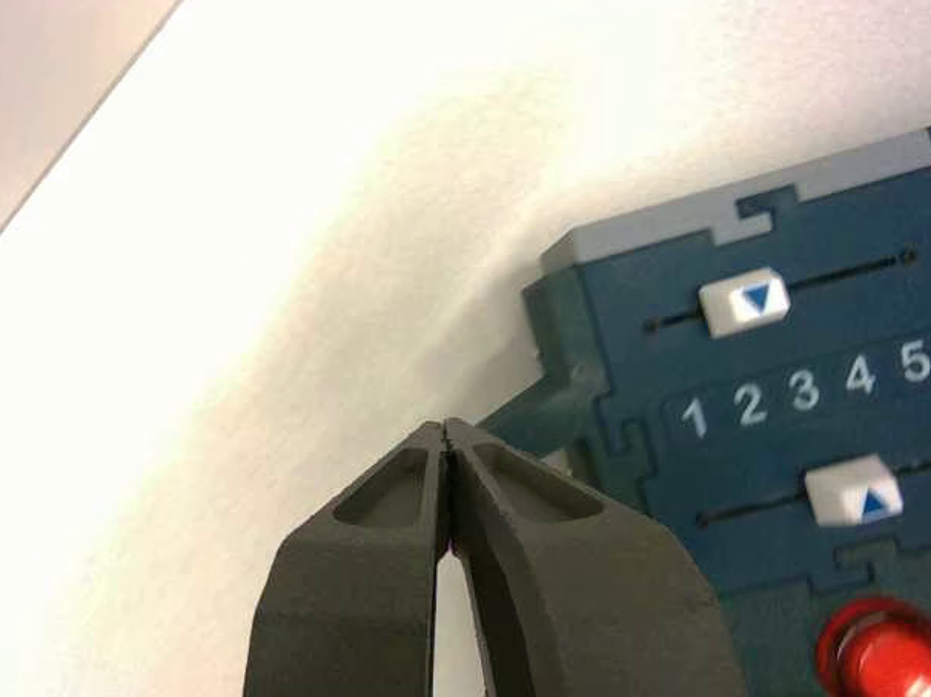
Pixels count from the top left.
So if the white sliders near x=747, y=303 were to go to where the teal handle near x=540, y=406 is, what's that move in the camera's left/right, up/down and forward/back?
Left by 0.057 m, down by 0.031 m, forward by 0.013 m.
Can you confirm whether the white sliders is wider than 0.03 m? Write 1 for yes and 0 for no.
0
